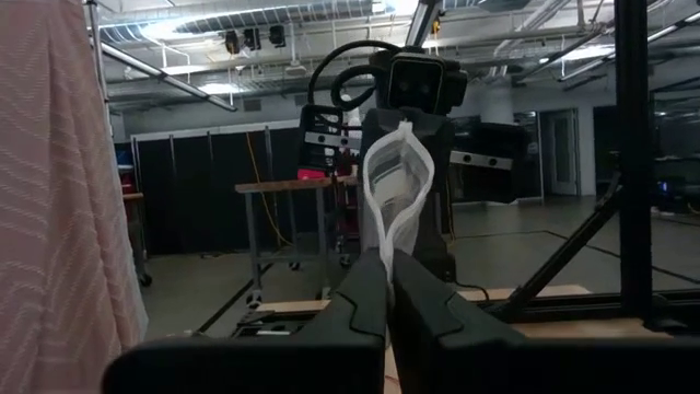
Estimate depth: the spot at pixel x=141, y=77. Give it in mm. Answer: ~4494mm
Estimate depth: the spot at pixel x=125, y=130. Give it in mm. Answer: ~5011mm
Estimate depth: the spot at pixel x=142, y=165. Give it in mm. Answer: ~4552mm
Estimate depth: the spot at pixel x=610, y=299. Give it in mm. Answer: ~655mm
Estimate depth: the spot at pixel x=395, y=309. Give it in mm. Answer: ~85mm
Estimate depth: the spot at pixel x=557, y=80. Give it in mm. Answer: ~5315mm
